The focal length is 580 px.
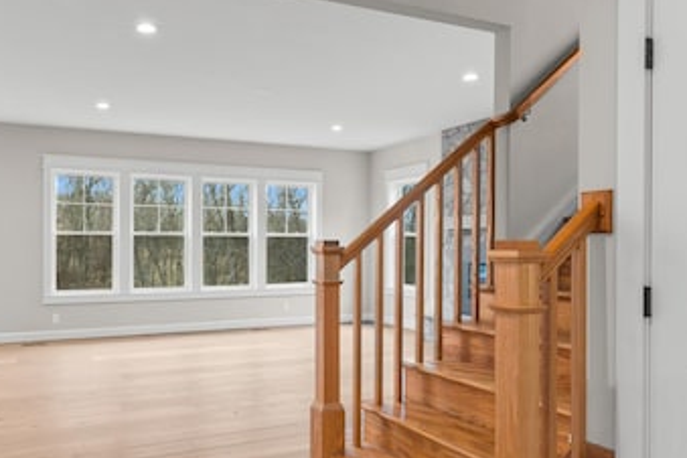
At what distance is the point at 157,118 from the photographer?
21.6 ft

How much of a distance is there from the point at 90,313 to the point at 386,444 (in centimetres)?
554

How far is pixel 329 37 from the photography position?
430 centimetres

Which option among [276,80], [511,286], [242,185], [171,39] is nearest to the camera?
[511,286]

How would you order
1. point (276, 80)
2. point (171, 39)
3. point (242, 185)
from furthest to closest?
point (242, 185)
point (276, 80)
point (171, 39)

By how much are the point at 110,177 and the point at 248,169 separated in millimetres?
1853

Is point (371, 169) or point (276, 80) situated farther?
point (371, 169)

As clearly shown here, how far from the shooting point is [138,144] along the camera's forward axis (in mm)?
7413

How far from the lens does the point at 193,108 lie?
6171 mm

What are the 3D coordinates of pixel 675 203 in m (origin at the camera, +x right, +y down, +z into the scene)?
(0.89, -0.06, 1.66)

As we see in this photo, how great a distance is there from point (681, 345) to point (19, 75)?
5.21m

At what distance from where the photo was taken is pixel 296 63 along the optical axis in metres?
4.85

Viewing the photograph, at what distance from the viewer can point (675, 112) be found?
1.67 meters

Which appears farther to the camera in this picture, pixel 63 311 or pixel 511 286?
pixel 63 311

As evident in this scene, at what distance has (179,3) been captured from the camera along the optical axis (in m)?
3.59

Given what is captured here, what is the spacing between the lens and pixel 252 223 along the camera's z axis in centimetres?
820

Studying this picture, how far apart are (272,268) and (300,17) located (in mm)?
4973

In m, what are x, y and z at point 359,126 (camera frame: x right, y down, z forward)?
(0.17, -1.25, 7.31)

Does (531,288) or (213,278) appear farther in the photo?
(213,278)

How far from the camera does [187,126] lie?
707cm

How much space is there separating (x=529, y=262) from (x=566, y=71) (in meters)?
2.03

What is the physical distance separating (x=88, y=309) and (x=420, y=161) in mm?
4771

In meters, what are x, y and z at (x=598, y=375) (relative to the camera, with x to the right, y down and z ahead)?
(0.76, 0.45, 1.81)
